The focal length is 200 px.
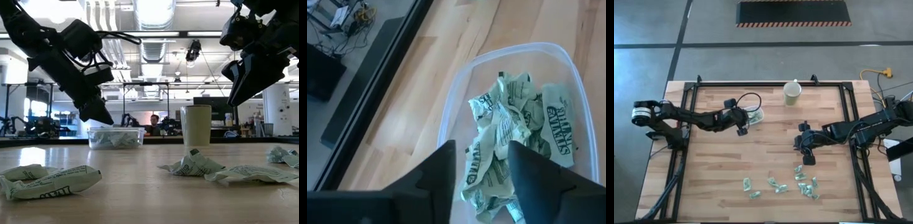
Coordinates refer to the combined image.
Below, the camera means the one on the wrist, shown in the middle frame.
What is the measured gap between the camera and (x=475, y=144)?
0.449ft

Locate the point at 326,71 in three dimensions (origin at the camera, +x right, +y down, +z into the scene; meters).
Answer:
(-1.402, -0.441, 2.227)

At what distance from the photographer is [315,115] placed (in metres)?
2.292

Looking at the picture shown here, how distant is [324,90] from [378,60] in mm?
702

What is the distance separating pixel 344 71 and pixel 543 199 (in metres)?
2.704

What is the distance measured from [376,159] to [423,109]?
0.083 metres

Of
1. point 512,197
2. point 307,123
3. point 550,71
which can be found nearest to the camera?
point 512,197

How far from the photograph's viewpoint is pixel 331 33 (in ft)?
9.134

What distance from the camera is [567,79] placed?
169 millimetres

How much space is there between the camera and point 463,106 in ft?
0.696

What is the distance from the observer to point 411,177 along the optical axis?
67mm

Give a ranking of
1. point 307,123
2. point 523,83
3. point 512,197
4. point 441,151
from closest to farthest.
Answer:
point 441,151 < point 512,197 < point 523,83 < point 307,123

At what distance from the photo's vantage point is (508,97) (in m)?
0.144

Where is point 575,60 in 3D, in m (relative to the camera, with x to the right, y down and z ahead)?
(0.104, -0.045, 0.172)

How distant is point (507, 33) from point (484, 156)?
15.4 cm

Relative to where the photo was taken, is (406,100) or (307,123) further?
(307,123)

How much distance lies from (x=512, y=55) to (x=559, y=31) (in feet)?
0.158

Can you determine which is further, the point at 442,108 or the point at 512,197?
the point at 442,108

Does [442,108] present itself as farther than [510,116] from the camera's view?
Yes

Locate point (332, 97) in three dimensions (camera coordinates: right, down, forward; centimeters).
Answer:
(-135.2, -15.3, 225.4)

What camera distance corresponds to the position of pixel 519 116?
133mm

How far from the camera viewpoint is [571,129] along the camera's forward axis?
12.5cm

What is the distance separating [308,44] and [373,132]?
239.8 centimetres
